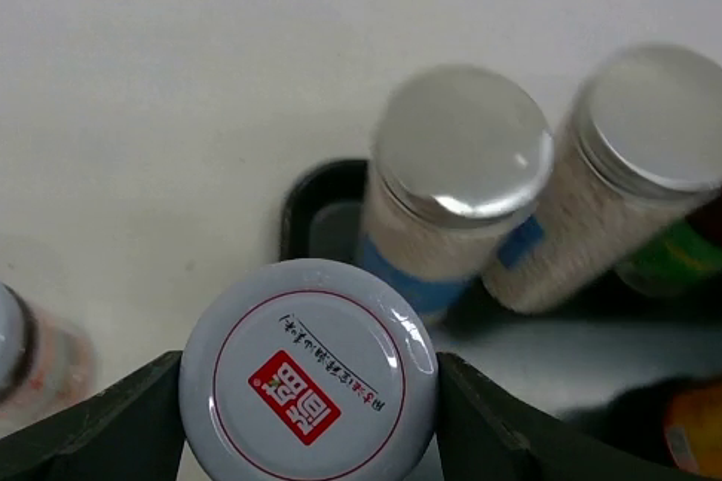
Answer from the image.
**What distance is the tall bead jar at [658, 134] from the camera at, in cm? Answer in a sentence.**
The distance between the lens and the tall bead jar at [658, 134] is 19.3 cm.

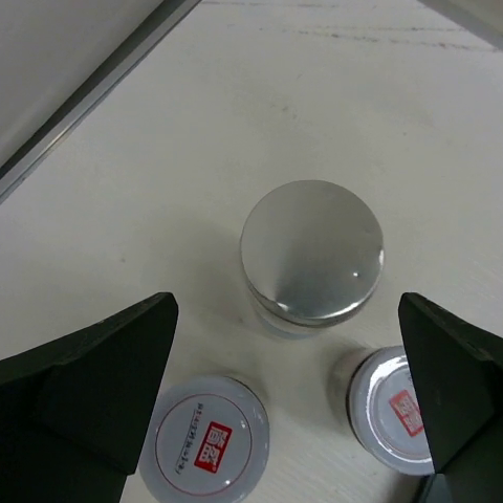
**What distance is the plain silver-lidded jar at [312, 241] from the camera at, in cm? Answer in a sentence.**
The distance between the lens and the plain silver-lidded jar at [312, 241] is 16.0 cm.

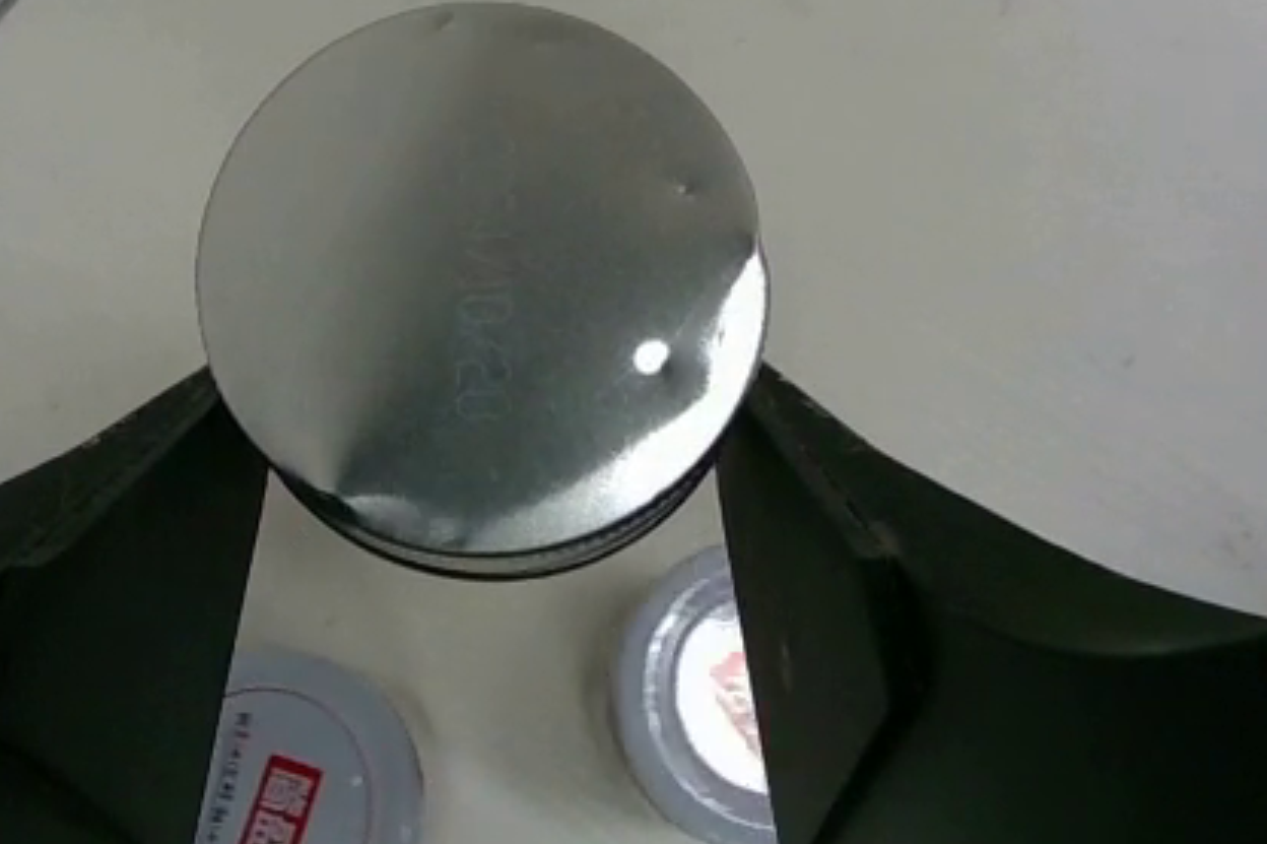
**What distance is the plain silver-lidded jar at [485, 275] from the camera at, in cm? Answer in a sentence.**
The distance between the lens and the plain silver-lidded jar at [485, 275] is 11.9 cm.

